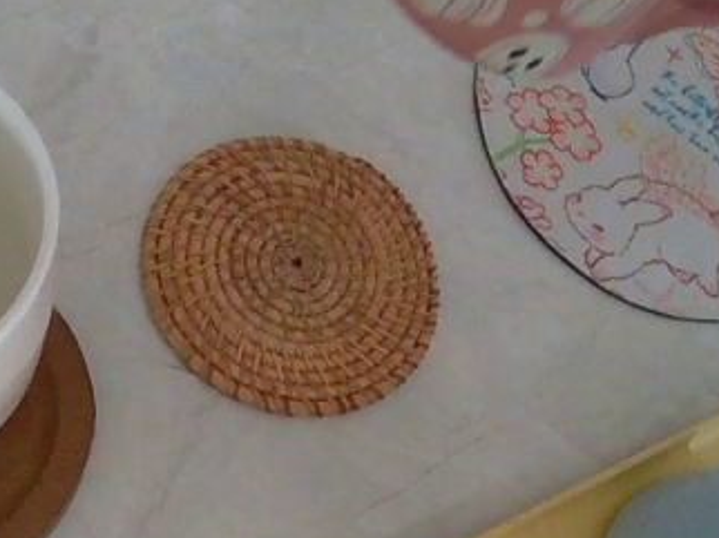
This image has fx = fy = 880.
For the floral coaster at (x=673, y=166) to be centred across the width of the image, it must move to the left.
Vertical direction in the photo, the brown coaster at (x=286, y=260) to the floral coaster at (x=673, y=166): up.
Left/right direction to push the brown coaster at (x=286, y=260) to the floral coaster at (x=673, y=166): right.
